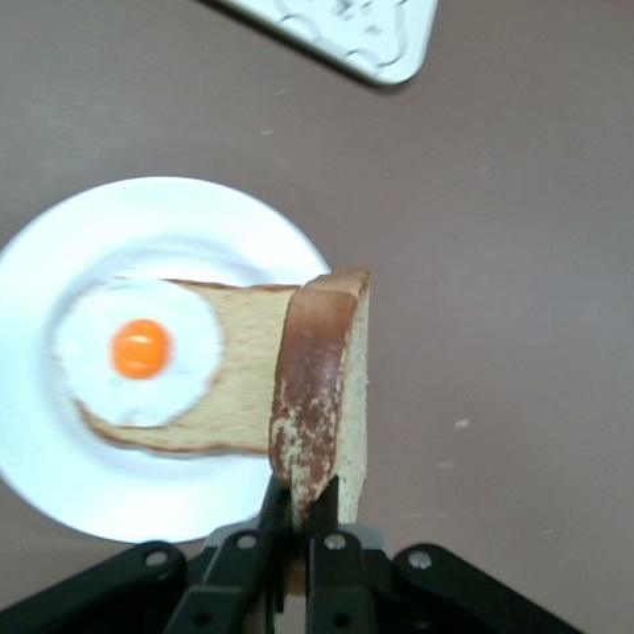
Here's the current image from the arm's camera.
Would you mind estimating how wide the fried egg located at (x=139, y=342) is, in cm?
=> 9.5
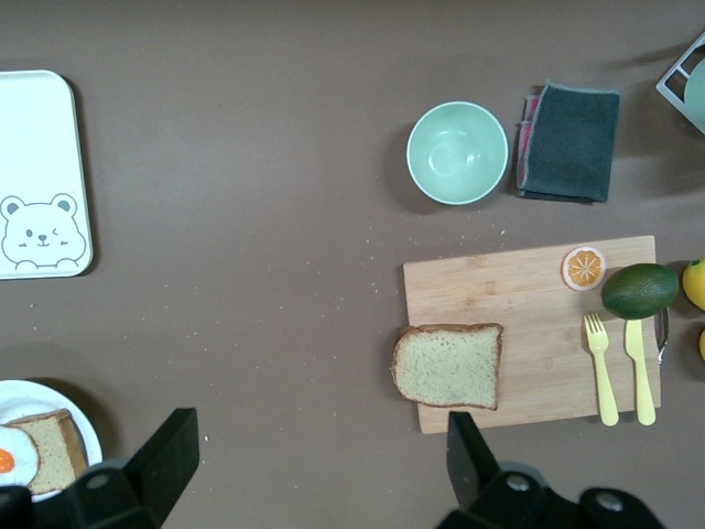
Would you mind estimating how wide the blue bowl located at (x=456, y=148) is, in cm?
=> 11.9
